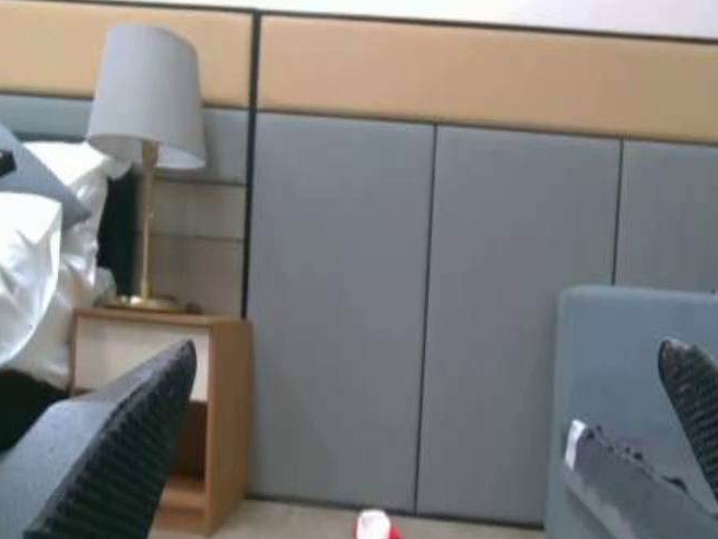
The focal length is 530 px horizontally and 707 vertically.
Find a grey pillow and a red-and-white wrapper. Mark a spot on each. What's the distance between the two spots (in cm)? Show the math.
Grey pillow: at (31, 177), depth ≈ 126.2 cm
Red-and-white wrapper: at (377, 538), depth ≈ 133.6 cm
Difference in the image plane ≈ 105.8 cm
Depth difference = 133.6 − 126.2 = 7.4 cm
Straight-line distance = √(difference in the image plane² + depth difference²) = √(105.8² + 7.4²) = 106.1 cm
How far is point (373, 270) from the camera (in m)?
1.58
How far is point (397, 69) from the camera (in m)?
1.54
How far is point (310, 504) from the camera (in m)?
1.65
